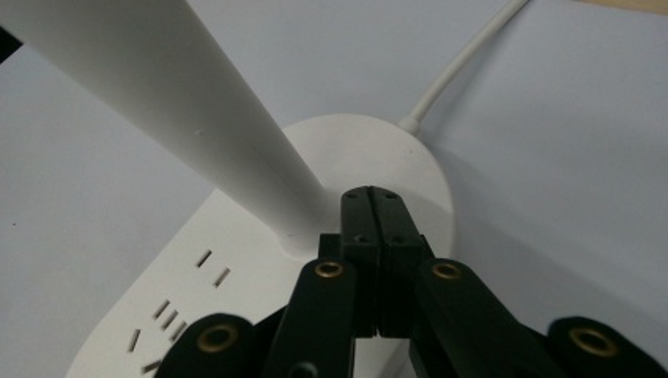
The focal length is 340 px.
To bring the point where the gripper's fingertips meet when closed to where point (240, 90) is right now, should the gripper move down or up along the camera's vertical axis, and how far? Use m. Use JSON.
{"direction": "up", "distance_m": 0.026}

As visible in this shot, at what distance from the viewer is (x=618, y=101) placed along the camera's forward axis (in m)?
0.140

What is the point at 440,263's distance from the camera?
0.231ft

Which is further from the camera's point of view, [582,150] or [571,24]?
[571,24]

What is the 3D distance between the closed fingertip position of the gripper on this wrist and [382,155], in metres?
0.028

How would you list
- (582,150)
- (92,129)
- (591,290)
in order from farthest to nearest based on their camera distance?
(92,129), (582,150), (591,290)

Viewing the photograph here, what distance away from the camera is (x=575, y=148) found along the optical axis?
0.137 m

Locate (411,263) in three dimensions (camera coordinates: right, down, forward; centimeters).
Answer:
(1.7, 1.6, 7.2)

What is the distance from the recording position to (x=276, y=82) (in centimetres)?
21.2

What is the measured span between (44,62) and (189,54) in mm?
404

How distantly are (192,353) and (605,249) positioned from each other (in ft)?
0.440

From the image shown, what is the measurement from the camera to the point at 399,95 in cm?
17.7

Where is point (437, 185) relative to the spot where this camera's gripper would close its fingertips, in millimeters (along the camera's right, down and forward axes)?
(27, -8, 6)

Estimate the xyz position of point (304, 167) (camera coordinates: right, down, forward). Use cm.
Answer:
(-0.8, -0.6, 9.7)

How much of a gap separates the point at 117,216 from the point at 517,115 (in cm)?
22.5

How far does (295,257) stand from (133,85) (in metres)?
0.080

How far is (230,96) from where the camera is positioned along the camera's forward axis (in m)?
0.065

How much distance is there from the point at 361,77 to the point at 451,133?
6.2cm

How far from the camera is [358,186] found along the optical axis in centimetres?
12.7

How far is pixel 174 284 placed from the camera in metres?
0.133

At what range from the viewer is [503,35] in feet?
0.571

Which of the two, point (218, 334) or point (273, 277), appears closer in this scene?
point (218, 334)

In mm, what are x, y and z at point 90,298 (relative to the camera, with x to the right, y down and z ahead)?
(-131, 59, 184)

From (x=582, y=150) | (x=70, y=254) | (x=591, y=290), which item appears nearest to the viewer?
(x=591, y=290)

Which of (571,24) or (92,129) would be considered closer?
(571,24)

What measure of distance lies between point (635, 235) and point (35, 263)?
305 mm

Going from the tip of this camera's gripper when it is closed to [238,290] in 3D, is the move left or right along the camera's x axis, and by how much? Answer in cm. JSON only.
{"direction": "left", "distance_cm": 4.3}
